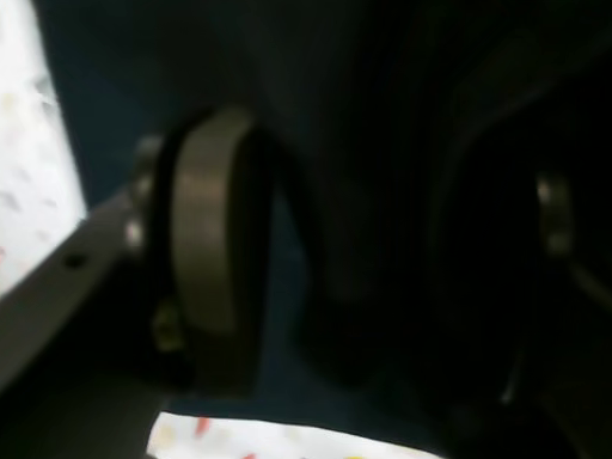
Tell me the distance from the viewpoint to the surface at x=230, y=435.
25.7 cm
How far is the surface at x=369, y=448 from me, looking through this camera?
21.8 cm
So how far is the surface at x=230, y=435 from the surface at x=50, y=193?
12.6 cm
The surface at x=355, y=445 is how far from the camera?
22.1 cm
Can you tell how far the surface at x=18, y=256 is from the camera?
32.1 cm
What depth does the camera see the surface at x=254, y=457 at?
25.4 cm
Please tell me the depth of the surface at x=50, y=193 as seen from the camera.
28.6 cm
What's the 3D distance the surface at x=369, y=448 to the surface at x=18, y=256?
19.6 cm
